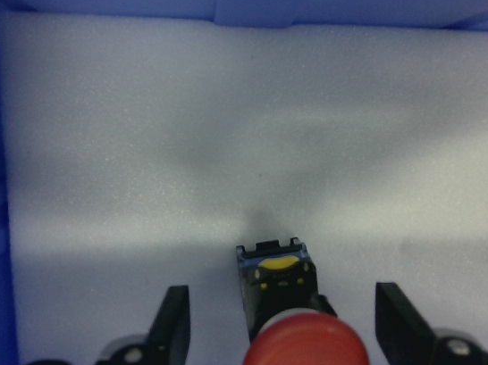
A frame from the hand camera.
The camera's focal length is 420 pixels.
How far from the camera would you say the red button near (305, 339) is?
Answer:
About 4.8 inches.
